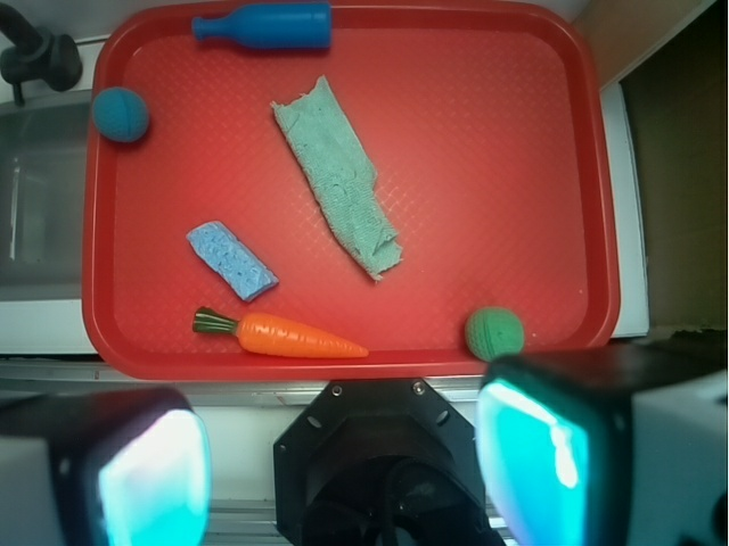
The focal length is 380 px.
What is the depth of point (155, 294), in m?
0.290
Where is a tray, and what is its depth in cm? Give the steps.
Pixel: (512, 171)
Edges: (87, 190), (609, 190)
Span in pixels = 609 - 87 = 522 px
Real span ≈ 42.2 cm
Depth = focal length · real span / span in pixels = 380 · 42.2 / 522 = 30.7 cm
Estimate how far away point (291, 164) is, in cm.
30.1
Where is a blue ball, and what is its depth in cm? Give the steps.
Pixel: (122, 114)
Edges: (92, 114), (148, 114)
Span in pixels = 148 - 92 = 56 px
Real span ≈ 4.1 cm
Depth = focal length · real span / span in pixels = 380 · 4.1 / 56 = 27.8 cm
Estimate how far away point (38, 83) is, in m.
0.301
